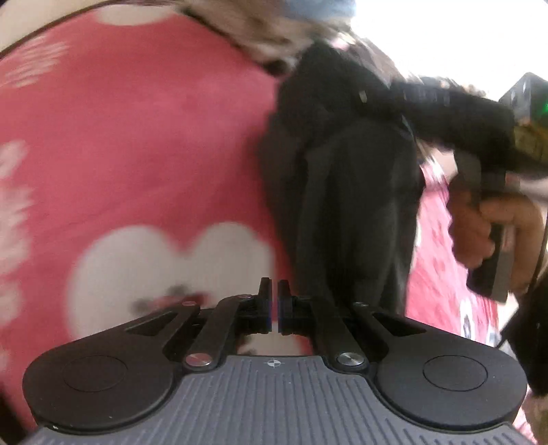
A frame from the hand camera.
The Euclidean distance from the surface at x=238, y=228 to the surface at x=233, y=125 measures 4.6 inches.
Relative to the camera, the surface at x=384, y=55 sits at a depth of 11.9 inches.
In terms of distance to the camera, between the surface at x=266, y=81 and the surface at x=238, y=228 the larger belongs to the surface at x=266, y=81.
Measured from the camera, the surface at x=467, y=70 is 53.2 inches away.
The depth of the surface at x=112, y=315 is 5.8 inches.
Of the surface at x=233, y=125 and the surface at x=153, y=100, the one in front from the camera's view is the surface at x=153, y=100.
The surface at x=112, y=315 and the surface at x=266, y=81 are 13.2 inches apart.
